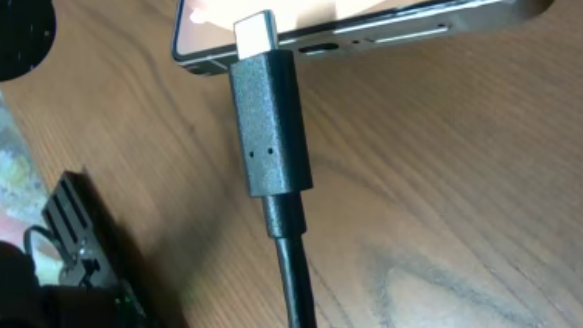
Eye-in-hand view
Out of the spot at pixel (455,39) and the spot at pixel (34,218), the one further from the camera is the spot at pixel (34,218).
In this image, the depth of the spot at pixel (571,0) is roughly twenty-eight centimetres.
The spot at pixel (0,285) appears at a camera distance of thirty-four centimetres.
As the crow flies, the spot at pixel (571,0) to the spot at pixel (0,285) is forty centimetres.
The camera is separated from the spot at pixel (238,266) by thirty-nine centimetres.
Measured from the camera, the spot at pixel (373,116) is thirty-five centimetres away.
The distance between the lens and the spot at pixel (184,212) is forty-four centimetres.
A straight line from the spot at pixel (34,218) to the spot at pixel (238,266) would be eighty-two centimetres long.
